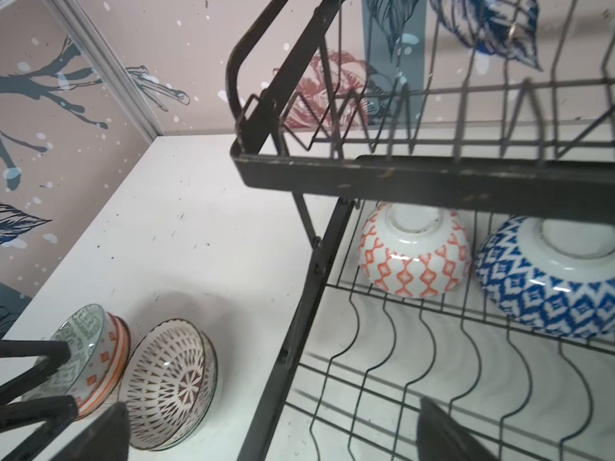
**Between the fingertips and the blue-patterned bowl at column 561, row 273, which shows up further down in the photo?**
The fingertips.

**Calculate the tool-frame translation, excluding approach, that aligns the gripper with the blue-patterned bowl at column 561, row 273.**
22.2 cm right; 2.9 cm down.

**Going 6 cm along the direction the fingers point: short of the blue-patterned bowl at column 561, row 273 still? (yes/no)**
Yes.

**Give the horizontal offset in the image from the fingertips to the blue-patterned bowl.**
22.2 cm right.

